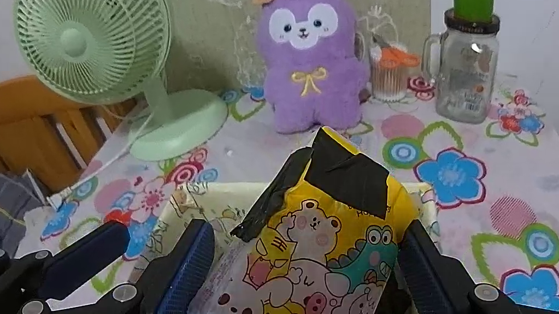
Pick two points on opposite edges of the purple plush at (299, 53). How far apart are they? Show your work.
True size ≈ 11.9 cm
Edge pixels: (264, 59), (353, 45)
Size in pixels = √((353 − 264)² + (59 − 45)²) = 90 px
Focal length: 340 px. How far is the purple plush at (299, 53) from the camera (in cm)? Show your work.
Depth = focal length × true size / size in pixels = 340 × 11.9 / 90 = 45.0 cm
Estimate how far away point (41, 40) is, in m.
0.30
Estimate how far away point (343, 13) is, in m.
0.42
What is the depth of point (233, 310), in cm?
7.6
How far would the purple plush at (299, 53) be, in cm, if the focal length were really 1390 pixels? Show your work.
Depth = focal length × true size / size in pixels = 1390 × 11.9 / 90 = 183.8 cm
